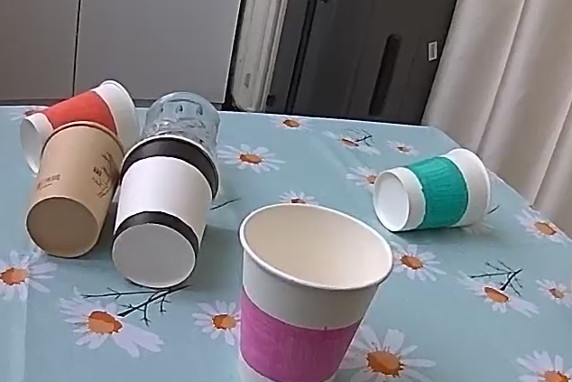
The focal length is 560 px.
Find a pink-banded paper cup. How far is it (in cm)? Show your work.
Pixel: (305, 305)
Opposite edges: (238, 304), (369, 305)
Size in the image = sqrt((369 - 238)**2 + (305 - 304)**2) = 131 px
Physical size ~ 6.3 cm
Distance from the camera = focal length * physical size / size in the image = 560 * 6.3 / 131 = 26.9 cm
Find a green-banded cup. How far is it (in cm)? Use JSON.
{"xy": [431, 190], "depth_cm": 46.1}
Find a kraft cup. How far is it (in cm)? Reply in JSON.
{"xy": [73, 194], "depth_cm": 34.5}
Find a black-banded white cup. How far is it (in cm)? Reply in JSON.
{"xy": [161, 219], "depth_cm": 33.4}
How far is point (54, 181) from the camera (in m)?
0.349
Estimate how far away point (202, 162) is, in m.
0.388
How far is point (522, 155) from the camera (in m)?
1.206
